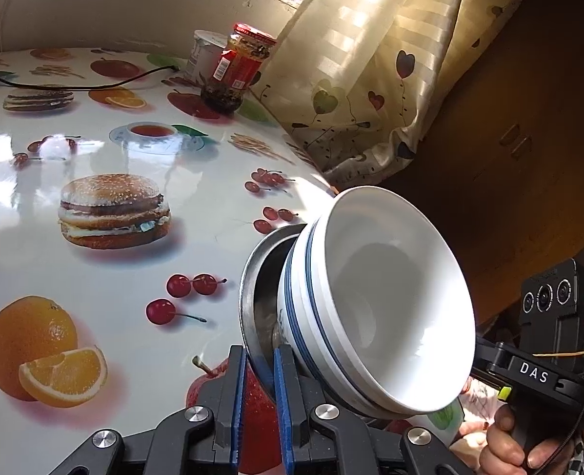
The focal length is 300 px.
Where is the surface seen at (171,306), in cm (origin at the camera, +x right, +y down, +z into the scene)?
(-8.1, 4.5, 18.6)

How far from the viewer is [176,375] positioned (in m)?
0.158

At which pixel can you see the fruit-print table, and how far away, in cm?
(16,224), 14.6 cm

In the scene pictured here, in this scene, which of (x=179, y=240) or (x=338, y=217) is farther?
(x=179, y=240)

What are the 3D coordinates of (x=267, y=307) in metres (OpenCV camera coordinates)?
(-0.011, 0.031, 0.131)

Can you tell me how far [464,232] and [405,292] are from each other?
2.916ft

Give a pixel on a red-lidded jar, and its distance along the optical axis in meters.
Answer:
[243,68], 0.372 meters

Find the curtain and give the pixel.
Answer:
(357, 49)

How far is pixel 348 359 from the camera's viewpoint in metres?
0.092

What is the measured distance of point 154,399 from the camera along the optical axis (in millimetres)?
141

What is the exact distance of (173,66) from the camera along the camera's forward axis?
436 millimetres

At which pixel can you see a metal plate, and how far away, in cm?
(260, 288), 13.5 cm

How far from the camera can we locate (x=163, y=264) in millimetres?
202

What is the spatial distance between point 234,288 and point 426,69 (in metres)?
0.560

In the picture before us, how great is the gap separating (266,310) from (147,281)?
0.341ft

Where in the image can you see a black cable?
(64, 88)

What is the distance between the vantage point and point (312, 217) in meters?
0.352

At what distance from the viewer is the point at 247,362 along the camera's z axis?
10.5 cm

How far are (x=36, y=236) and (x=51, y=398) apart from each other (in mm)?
113

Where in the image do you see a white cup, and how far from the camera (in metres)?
(206, 51), 0.394 metres

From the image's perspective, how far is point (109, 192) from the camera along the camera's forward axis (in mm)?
213

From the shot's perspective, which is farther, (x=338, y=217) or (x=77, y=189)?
(x=77, y=189)

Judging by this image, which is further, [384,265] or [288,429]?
[384,265]
